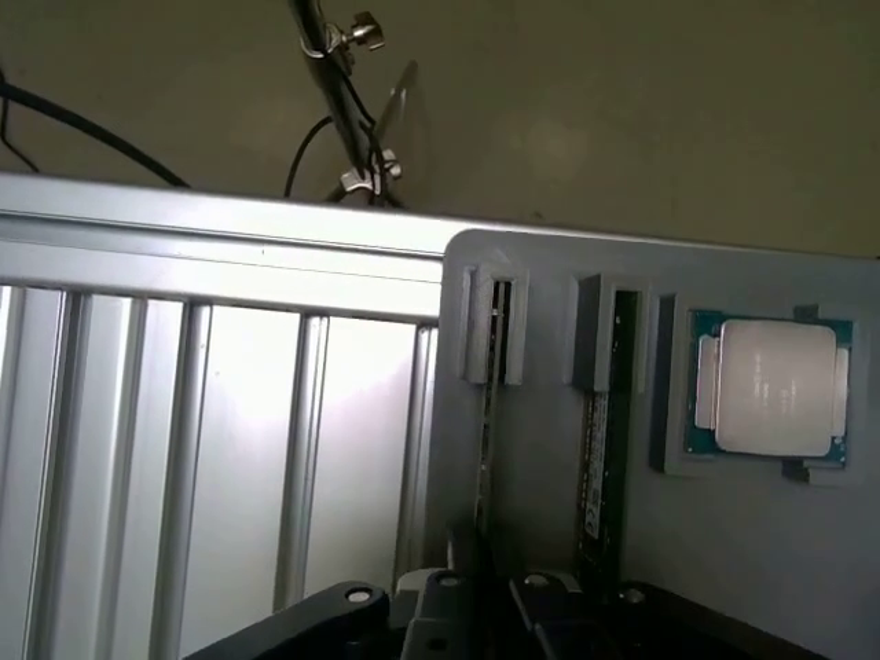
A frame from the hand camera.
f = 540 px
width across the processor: 0.05 m.
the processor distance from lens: 0.17 m.
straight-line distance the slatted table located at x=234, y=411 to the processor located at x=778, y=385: 0.18 m.
